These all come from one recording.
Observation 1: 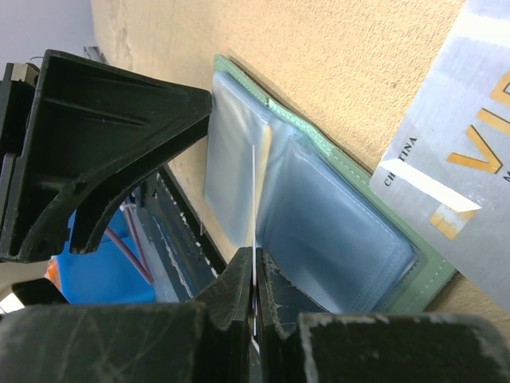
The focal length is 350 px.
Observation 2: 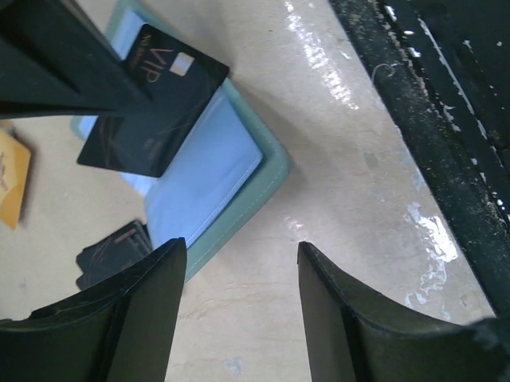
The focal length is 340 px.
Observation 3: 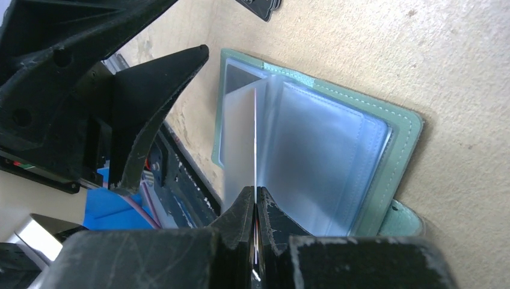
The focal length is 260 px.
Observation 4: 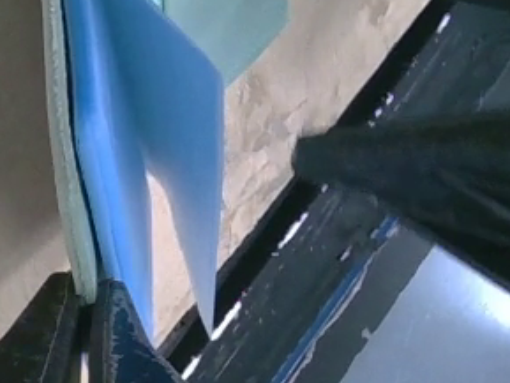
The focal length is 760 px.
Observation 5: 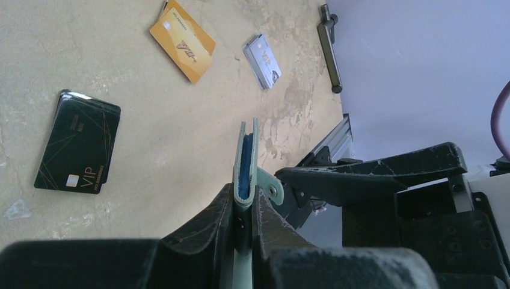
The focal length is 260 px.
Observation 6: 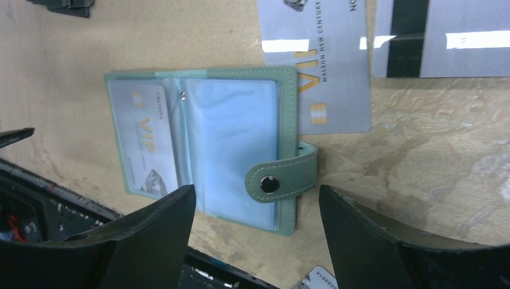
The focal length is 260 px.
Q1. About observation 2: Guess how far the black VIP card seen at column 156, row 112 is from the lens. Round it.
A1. It's about 18 centimetres away.

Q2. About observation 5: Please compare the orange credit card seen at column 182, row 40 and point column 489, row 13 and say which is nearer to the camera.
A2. The orange credit card seen at column 182, row 40 is closer to the camera.

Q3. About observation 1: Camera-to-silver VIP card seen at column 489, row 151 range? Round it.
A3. Its depth is about 9 centimetres.

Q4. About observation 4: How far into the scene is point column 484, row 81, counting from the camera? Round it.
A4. 39 centimetres.

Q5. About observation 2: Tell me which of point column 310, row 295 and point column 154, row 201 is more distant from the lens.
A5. Point column 154, row 201 lies farther out.

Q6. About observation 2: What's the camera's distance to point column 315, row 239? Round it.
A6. About 20 centimetres from the camera.

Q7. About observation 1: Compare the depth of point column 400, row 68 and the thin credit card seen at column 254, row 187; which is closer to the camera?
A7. Closer: point column 400, row 68

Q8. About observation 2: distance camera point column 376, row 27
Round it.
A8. About 16 centimetres from the camera.

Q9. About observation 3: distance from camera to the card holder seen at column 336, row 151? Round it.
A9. Depth: 13 centimetres.

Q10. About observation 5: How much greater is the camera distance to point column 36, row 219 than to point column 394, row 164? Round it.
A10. Roughly 5 centimetres.

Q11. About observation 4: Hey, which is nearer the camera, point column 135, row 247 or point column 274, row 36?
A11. Point column 135, row 247 sits closer.

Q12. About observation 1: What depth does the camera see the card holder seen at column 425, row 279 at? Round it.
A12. Somewhere near 11 centimetres.

